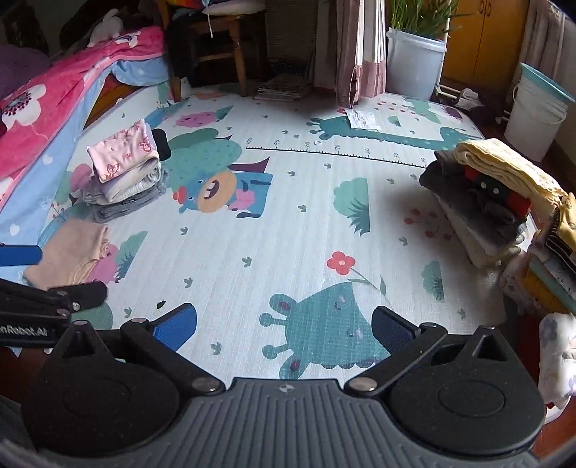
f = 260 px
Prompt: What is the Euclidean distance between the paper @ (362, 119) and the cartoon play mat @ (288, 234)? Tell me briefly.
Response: Roughly 66.1 centimeters in a straight line.

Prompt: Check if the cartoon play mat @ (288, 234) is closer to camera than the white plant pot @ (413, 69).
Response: Yes

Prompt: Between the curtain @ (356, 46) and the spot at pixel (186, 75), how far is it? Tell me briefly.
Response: About 84.1 centimeters apart.

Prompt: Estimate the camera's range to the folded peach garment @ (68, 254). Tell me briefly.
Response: Roughly 56.3 centimeters from the viewpoint.

